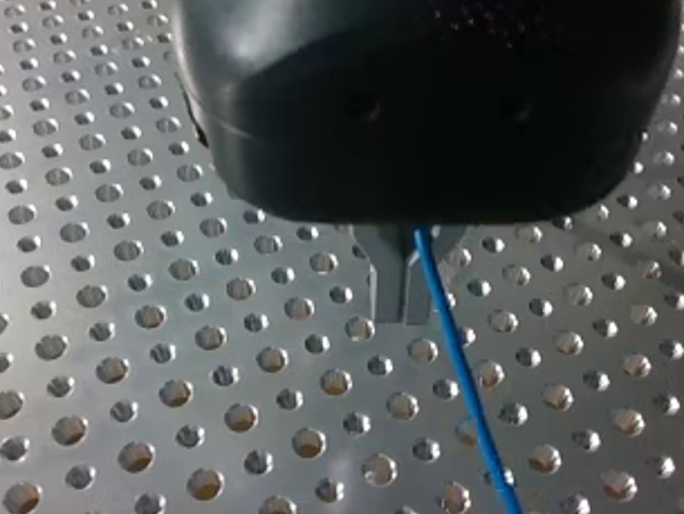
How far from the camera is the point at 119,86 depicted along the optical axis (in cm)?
27.7

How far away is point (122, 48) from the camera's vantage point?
11.55 inches

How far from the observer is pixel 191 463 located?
17.8 centimetres

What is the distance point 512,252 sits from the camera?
22.9 cm

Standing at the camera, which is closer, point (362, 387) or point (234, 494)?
point (234, 494)

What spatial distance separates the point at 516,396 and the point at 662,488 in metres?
0.044

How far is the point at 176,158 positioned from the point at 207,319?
0.242ft

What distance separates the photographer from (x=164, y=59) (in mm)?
290

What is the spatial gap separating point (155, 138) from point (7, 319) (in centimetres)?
8.8

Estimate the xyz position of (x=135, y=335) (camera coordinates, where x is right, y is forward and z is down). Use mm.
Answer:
(-61, 202, 23)

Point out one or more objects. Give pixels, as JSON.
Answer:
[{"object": "thin blue cable", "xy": [469, 389]}]

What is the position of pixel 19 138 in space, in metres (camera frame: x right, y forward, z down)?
(-0.119, 0.255, -0.044)

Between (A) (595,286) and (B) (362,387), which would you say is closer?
(B) (362,387)

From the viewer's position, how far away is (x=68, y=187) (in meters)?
0.239

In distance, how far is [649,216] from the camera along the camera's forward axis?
24.2cm

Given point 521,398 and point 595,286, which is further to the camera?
point 595,286

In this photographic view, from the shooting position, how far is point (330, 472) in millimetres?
178

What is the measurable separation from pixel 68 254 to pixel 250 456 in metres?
0.092
